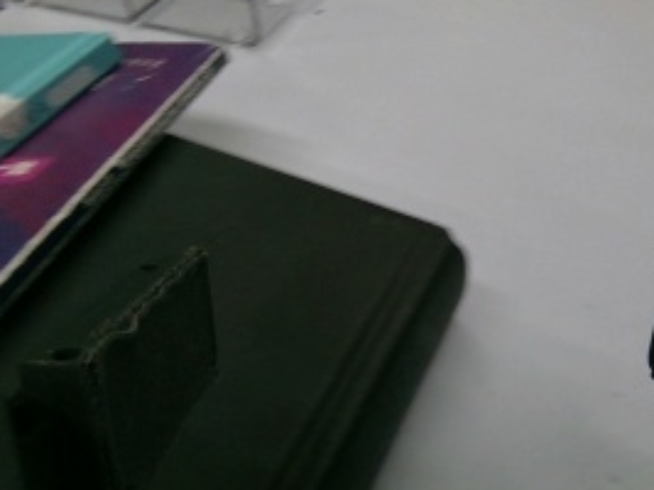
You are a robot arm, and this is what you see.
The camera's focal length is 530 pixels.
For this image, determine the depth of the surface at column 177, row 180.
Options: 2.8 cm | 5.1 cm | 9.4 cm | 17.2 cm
17.2 cm
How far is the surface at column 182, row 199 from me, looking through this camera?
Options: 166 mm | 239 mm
166 mm
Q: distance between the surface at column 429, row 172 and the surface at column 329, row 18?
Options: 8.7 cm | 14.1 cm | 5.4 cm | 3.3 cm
14.1 cm
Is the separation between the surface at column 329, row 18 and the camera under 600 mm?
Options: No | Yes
Yes
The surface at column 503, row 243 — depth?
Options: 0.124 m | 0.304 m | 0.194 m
0.194 m
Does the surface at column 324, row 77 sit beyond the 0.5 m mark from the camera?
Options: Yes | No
No
